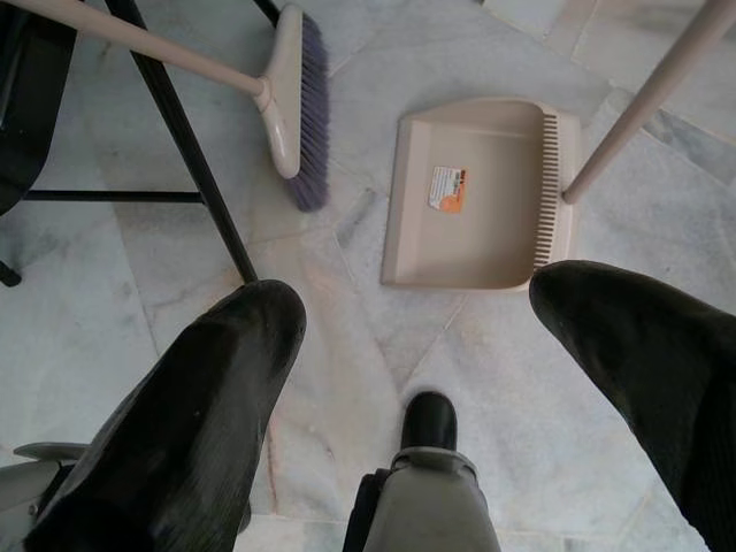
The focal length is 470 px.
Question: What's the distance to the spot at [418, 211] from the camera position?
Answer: 0.662 m

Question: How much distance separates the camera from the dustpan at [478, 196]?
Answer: 0.648 m

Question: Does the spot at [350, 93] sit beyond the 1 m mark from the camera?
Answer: no

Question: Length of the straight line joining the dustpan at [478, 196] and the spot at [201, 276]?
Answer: 0.426 m

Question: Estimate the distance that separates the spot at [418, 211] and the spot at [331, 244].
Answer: 0.134 m

